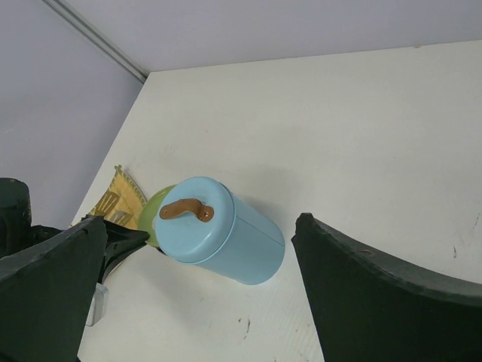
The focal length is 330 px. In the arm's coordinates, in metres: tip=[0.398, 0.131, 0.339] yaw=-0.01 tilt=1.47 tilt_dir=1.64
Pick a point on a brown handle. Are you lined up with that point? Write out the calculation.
Brown handle: pixel (191, 205)
Where the gripper would land if lowered straight down: (375, 320)
Offset right in the picture ≈ -0.124 m
Offset up in the picture ≈ 0.112 m
Picture right, in the arm's axes = (cos(yaw), sin(yaw)) = (cos(-0.01), sin(-0.01)) = (1.000, -0.010)
Picture up, in the arm's axes = (-sin(yaw), cos(yaw)) = (0.010, 1.000)
Move = offset right · picture right + offset up · picture up = -0.124 · (1.000, -0.010) + 0.112 · (0.010, 1.000) = (-0.123, 0.113) m
Target = tip + move = (0.398, 0.131) + (-0.123, 0.113) = (0.275, 0.244) m
Distance to move = √((-0.123)² + 0.113²) = 0.167 m
Lined up (within 0.02 m)? 0.167 ≥ 0.02, so no
